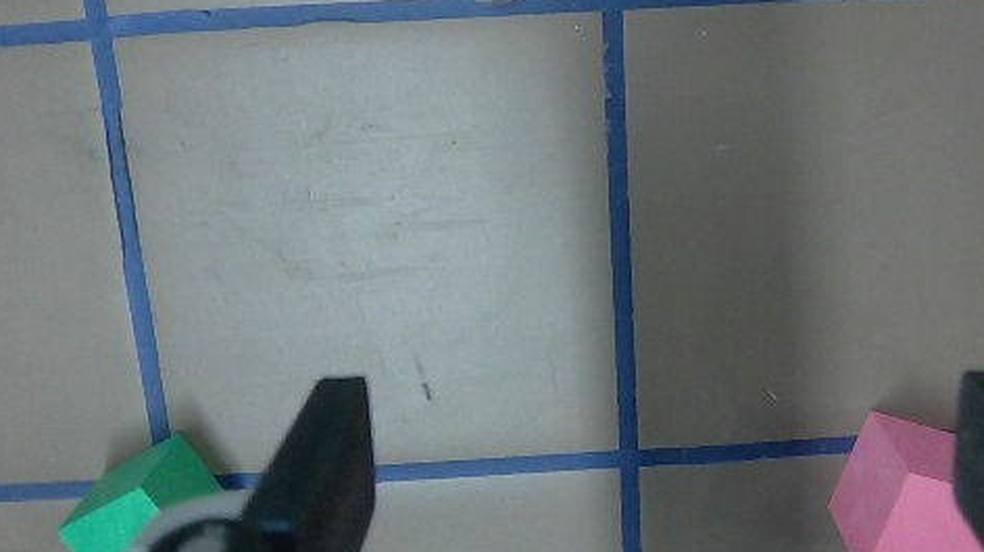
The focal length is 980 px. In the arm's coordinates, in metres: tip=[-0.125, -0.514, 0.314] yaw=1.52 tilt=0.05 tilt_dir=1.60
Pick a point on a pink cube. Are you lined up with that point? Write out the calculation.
Pink cube: at (912, 542)
Spot straight below the gripper: (600, 104)
Gap right in the picture ≈ 0.141 m
Gap up in the picture ≈ -0.203 m
Picture right, in the arm's axes = (cos(yaw), sin(yaw)) = (cos(1.52), sin(1.52)) = (0.051, 0.999)
Picture up, in the arm's axes = (-sin(yaw), cos(yaw)) = (-0.999, 0.051)
Move = gap right · picture right + gap up · picture up = 0.141 · (0.051, 0.999) + (-0.203) · (-0.999, 0.051) = (0.210, 0.131) m
Target = tip + move = (-0.125, -0.514) + (0.210, 0.131) = (0.085, -0.383) m
Length of the move = √(0.210² + 0.131²) = 0.248 m
Lined up (within 0.02 m)? 0.248 ≥ 0.02, so no
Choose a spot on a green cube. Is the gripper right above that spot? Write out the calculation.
Green cube: at (169, 475)
Spot straight below the gripper: (600, 104)
Gap right in the picture ≈ -0.214 m
Gap up in the picture ≈ -0.175 m
Picture right, in the arm's axes = (cos(yaw), sin(yaw)) = (cos(1.52), sin(1.52)) = (0.051, 0.999)
Picture up, in the arm's axes = (-sin(yaw), cos(yaw)) = (-0.999, 0.051)
Move = gap right · picture right + gap up · picture up = -0.214 · (0.051, 0.999) + (-0.175) · (-0.999, 0.051) = (0.164, -0.223) m
Target = tip + move = (-0.125, -0.514) + (0.164, -0.223) = (0.039, -0.737) m
Length of the move = √(0.164² + (-0.223)²) = 0.277 m
Lined up (within 0.02 m)? 0.277 ≥ 0.02, so no
